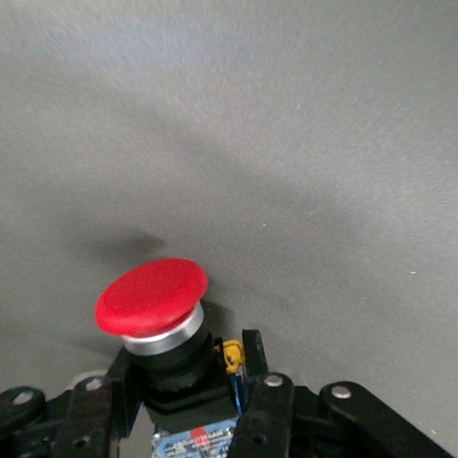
Could you tell me whether the red-capped button seen at <146, 303> would fit into a gap 0.016 m wide?
Answer:
No.
Give me the range from the camera to the red-capped button seen at <146, 303>. Use m. Just the number.
Answer:
0.126
